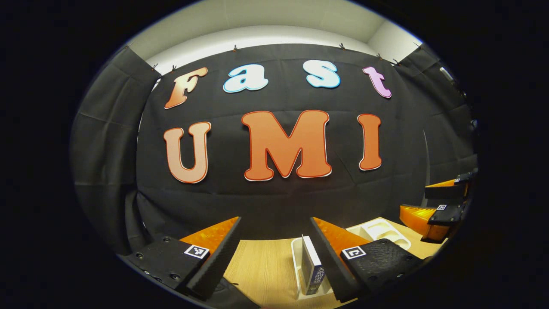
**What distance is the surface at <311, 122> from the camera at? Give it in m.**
Estimated at 0.558m.

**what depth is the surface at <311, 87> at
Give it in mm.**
I'd say 564mm.

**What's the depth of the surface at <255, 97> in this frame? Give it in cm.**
Somewhere near 56.8cm.

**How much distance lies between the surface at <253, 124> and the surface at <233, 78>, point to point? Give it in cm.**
Estimated: 31.9cm.

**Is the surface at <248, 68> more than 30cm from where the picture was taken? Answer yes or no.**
yes

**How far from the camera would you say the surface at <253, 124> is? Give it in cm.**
It's about 56.0cm away.

